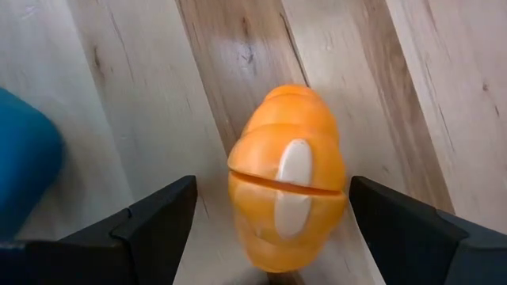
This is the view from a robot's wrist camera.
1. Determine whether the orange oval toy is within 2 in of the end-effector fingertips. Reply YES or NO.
YES
